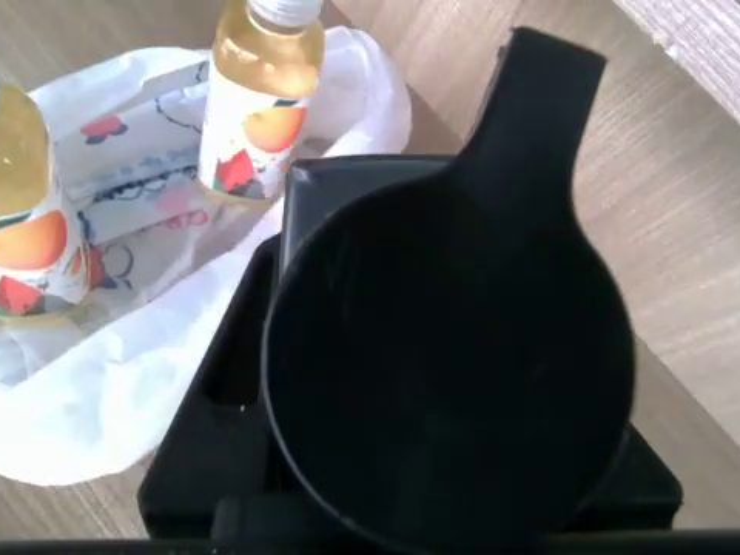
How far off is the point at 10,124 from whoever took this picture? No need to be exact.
about 20 centimetres
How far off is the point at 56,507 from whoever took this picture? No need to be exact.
about 26 centimetres
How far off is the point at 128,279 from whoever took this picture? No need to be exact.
about 31 centimetres
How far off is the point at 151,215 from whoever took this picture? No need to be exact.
about 33 centimetres
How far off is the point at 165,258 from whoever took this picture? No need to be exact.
about 32 centimetres
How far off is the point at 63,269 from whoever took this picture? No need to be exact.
about 26 centimetres
